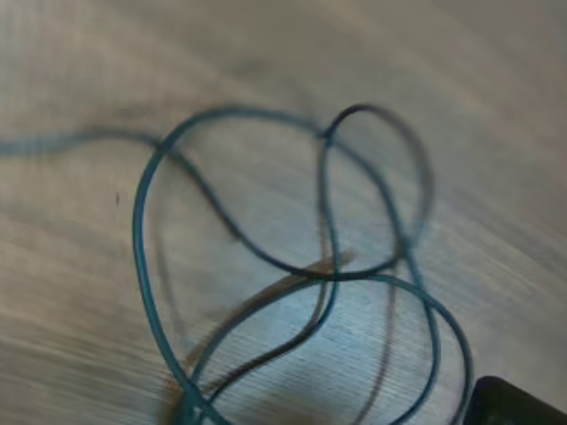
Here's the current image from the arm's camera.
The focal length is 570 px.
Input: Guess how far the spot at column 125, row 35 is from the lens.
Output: 9.6 inches
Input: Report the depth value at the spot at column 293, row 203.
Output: 11.9 inches
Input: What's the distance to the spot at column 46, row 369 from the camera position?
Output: 9.8 inches
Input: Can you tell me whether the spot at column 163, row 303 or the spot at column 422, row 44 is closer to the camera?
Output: The spot at column 163, row 303
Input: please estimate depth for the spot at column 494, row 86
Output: 14.2 inches
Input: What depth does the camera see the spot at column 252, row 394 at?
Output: 12.1 inches
